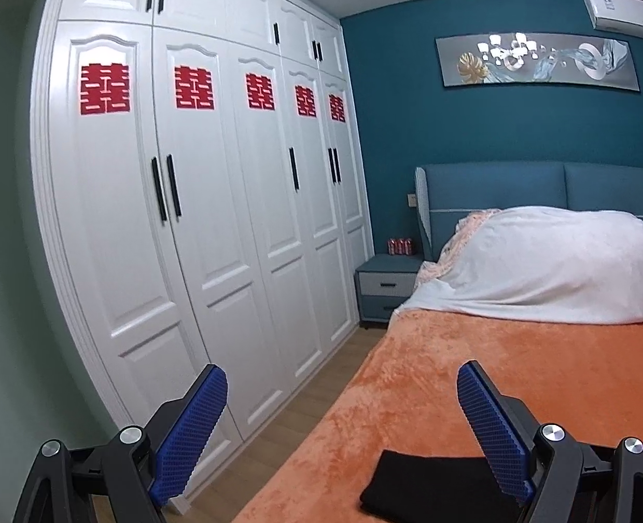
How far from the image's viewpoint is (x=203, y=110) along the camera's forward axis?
1.135 m

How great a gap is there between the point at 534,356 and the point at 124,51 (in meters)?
1.759

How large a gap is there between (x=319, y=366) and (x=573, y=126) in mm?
2277

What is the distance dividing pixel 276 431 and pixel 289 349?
0.435 m

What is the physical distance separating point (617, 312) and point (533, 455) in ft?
4.544

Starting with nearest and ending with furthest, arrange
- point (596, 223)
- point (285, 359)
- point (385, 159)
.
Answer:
point (596, 223)
point (285, 359)
point (385, 159)

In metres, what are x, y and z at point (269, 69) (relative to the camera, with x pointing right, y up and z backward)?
(-0.284, 1.008, -1.457)

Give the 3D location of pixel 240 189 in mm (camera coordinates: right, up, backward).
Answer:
(-352, 314, -1342)

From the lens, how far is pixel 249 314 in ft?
4.569

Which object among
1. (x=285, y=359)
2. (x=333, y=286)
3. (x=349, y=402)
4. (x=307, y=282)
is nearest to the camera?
(x=349, y=402)

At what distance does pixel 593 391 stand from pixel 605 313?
1.600 feet

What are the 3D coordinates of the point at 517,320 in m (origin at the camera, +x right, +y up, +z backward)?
(0.791, -0.230, -1.115)

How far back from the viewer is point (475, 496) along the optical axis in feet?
1.461

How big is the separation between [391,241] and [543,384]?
1.754m

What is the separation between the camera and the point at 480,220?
5.129 ft

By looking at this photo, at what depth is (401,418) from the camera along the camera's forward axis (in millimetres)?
755

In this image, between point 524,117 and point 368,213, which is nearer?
point 524,117

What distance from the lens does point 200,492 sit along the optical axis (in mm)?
1029

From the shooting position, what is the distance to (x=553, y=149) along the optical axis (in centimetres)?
159.6

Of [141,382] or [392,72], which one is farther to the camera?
[392,72]

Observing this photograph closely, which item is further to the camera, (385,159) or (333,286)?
(385,159)

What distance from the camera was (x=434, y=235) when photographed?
78.18 inches

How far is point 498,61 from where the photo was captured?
1605mm
